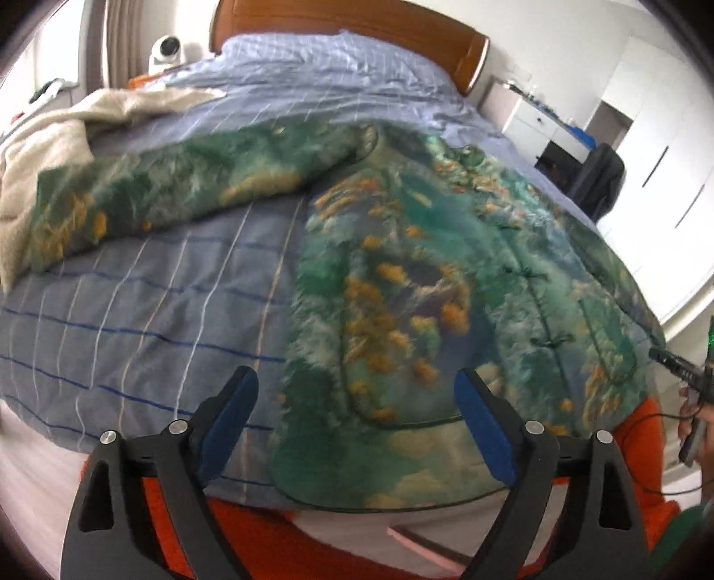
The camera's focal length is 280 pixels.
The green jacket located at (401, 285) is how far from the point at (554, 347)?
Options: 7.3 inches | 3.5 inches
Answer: 7.3 inches
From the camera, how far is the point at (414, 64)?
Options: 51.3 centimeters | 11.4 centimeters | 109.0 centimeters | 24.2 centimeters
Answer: 109.0 centimeters
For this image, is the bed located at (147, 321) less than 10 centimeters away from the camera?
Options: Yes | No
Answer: No
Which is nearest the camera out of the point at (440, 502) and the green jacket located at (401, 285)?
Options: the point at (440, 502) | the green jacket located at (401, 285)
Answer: the point at (440, 502)
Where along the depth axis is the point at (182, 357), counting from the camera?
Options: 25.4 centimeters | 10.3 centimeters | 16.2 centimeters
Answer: 16.2 centimeters
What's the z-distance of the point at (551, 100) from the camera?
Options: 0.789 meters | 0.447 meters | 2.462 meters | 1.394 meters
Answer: 1.394 meters
